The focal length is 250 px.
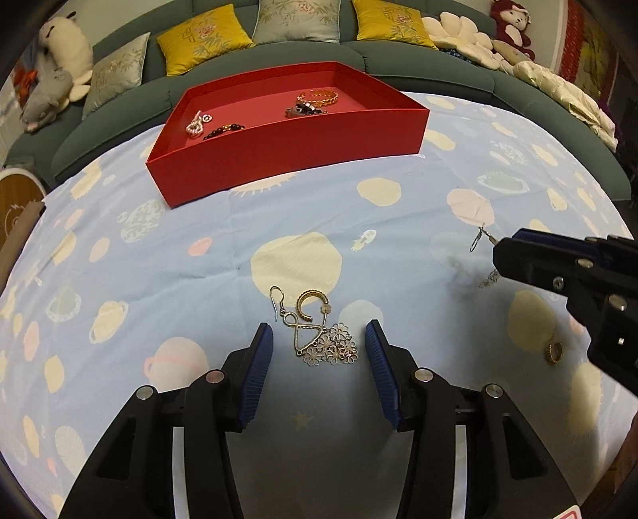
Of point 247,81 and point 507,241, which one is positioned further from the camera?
point 247,81

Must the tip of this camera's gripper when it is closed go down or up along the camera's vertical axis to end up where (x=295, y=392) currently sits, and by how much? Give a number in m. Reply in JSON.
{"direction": "down", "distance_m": 0.025}

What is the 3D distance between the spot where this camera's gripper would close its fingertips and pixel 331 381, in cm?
2.8

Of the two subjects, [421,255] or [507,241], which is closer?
[507,241]

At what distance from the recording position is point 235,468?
86 mm

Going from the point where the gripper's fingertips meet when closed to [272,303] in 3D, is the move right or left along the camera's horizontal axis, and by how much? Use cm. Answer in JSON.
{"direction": "left", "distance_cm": 2.6}

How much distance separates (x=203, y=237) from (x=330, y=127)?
126mm

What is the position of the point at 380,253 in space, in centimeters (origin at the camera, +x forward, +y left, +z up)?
(15.0, -3.7, 0.9)

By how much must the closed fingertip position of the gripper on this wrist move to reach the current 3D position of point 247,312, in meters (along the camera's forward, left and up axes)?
(0.001, 0.041, 0.010)

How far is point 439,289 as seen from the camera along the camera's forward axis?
0.445 feet

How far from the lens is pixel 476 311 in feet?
0.414

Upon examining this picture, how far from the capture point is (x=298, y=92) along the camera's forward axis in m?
0.314

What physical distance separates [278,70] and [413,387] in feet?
1.358

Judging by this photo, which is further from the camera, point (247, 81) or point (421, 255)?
point (247, 81)

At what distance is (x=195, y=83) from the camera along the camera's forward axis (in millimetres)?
594

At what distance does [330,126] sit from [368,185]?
0.056m

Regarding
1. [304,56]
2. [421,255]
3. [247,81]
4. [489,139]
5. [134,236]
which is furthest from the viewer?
[304,56]

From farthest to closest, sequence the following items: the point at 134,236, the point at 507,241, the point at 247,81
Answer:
the point at 247,81
the point at 134,236
the point at 507,241

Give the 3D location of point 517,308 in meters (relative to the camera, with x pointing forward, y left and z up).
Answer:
(0.125, -0.131, -0.027)

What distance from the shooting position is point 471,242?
0.505ft

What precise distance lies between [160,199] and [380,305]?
0.210 meters

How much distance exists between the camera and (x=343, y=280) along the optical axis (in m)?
0.141

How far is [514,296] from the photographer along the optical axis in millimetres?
130

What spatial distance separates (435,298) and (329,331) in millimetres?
64

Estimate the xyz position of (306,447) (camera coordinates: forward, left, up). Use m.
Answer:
(0.094, 0.007, -0.084)

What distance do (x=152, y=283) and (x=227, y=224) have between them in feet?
0.229

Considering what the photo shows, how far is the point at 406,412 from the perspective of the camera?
66 mm
